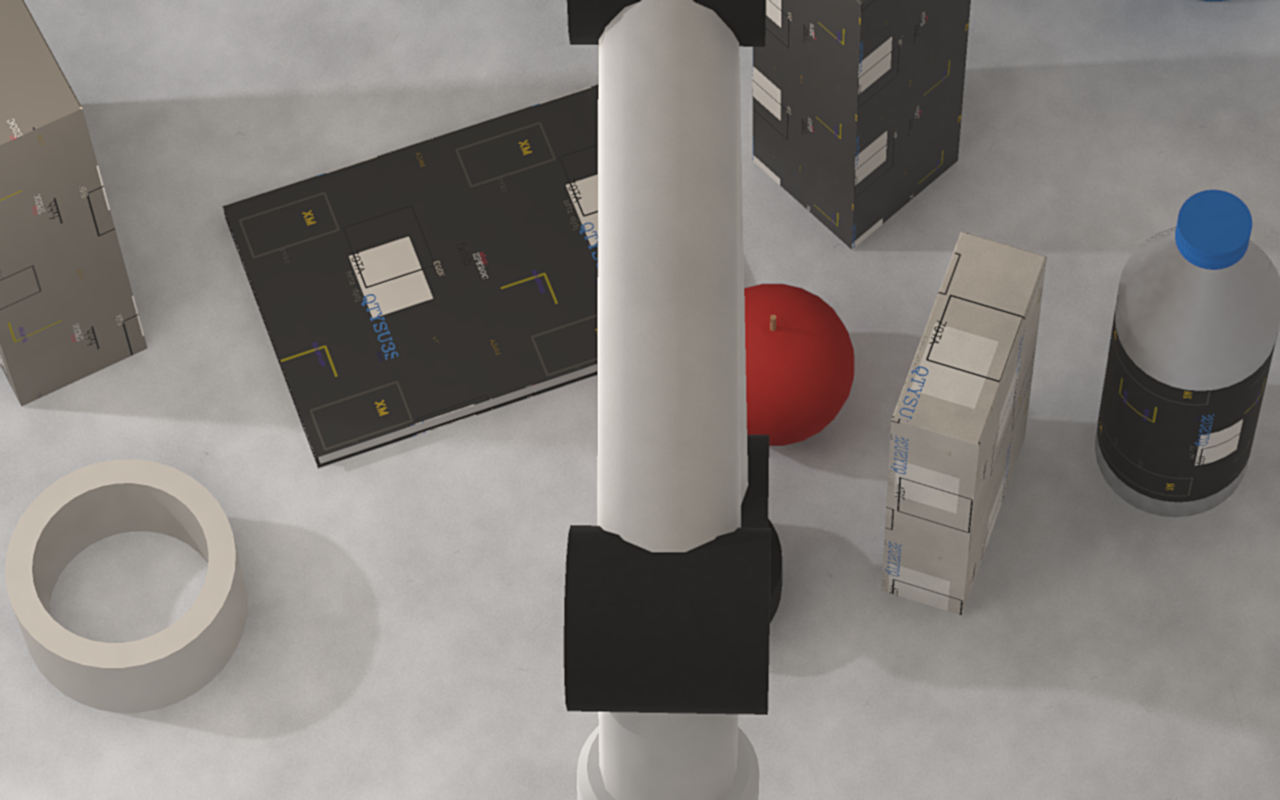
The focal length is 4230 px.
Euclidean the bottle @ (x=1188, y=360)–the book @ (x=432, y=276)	0.37 m.
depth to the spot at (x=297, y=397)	1.89 m.
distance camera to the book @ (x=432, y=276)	1.92 m.
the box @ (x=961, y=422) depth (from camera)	1.71 m.
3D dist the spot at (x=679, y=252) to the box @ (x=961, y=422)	0.50 m.
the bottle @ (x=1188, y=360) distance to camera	1.74 m.
